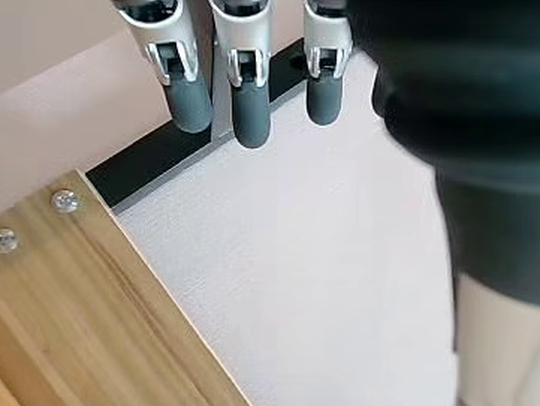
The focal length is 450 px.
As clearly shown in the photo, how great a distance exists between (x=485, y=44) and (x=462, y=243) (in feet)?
0.09

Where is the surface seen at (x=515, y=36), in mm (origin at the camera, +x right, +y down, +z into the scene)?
(23, -15, 40)

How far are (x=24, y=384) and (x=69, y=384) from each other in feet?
0.05

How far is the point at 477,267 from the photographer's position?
5.9 cm

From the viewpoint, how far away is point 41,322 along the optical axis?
17.5 centimetres

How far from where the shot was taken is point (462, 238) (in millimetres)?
59

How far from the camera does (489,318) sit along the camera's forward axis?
0.06 metres

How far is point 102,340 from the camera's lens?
0.582ft

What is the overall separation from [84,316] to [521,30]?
0.590ft

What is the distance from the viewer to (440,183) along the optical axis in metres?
0.06

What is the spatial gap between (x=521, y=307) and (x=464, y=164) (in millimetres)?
21

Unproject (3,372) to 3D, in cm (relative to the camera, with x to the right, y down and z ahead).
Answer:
(-9.2, 5.8, 16.2)

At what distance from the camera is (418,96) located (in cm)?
5.2

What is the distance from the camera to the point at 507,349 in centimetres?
6.1

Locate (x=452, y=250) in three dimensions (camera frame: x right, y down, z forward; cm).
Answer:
(2.7, 0.7, 6.4)

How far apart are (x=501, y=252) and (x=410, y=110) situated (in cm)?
2.1

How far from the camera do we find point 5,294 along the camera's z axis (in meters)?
0.18
